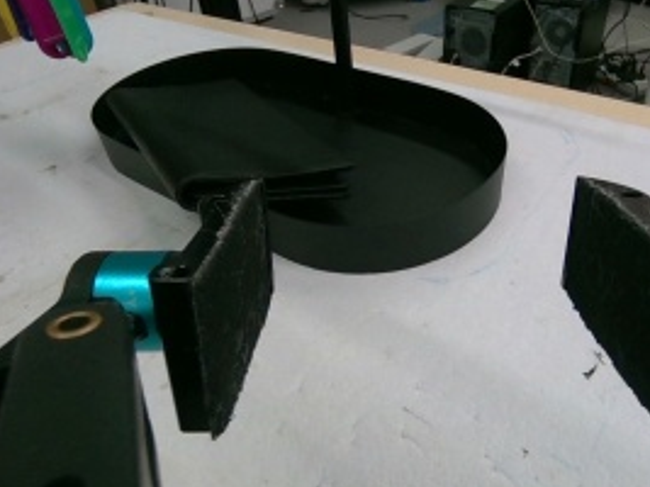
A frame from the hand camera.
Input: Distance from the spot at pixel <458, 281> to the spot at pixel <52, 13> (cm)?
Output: Approximately 25.0 centimeters
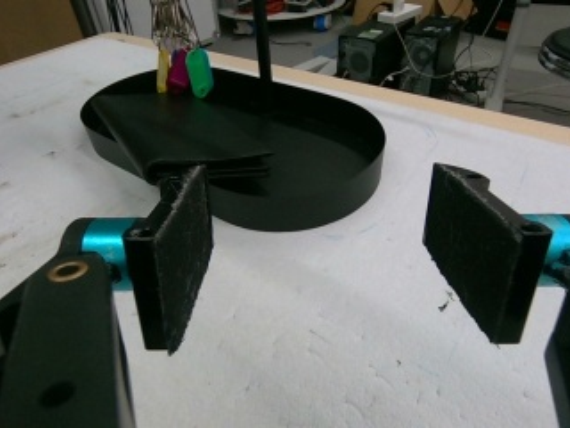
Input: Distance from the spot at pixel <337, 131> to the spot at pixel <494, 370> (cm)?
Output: Approximately 23.5 centimeters
